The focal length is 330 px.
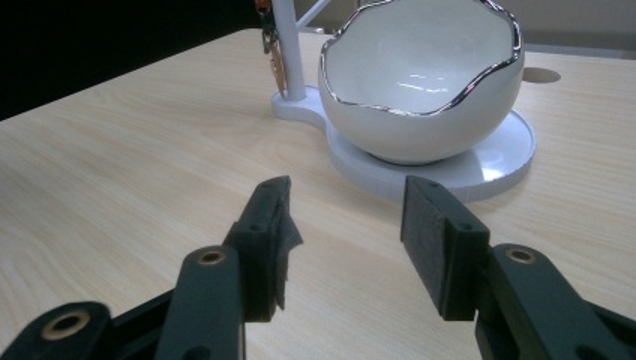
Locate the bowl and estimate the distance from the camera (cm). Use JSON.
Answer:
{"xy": [420, 98], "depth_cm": 26.6}

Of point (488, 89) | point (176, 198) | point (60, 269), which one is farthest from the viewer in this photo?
point (176, 198)

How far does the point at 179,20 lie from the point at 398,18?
2.242ft

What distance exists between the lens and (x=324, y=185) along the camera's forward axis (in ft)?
0.83

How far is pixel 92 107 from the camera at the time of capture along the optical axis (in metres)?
0.42

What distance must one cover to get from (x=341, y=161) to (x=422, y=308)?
126 millimetres

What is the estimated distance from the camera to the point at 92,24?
0.63 metres

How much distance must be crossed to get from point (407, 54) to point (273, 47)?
0.423ft

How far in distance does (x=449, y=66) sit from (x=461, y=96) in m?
0.10

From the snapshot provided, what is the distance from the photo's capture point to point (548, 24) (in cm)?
130.7

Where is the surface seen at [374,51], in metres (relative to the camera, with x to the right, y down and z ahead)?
(0.046, -0.103, 0.263)

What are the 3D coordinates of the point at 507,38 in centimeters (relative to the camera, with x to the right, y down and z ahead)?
(11.9, -8.8, 20.2)

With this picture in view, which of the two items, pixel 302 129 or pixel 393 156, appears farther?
pixel 302 129

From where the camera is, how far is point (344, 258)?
0.20 meters

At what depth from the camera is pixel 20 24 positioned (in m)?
0.55

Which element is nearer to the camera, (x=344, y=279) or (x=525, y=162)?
(x=344, y=279)

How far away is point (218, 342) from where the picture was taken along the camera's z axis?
0.05 m

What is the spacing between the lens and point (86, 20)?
0.62 meters
